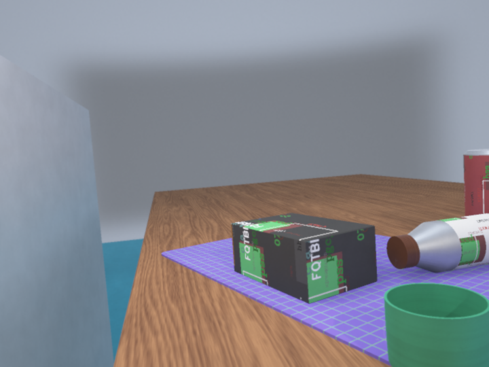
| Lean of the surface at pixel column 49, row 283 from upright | 0° |
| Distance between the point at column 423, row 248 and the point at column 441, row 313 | 12.1 cm |
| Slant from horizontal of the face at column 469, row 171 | 90° |
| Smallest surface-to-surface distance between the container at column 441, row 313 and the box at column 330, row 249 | 8.5 cm |
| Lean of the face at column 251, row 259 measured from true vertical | 0° |
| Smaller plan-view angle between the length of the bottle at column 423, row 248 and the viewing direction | 74° |
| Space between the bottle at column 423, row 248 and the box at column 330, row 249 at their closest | 2.2 cm |
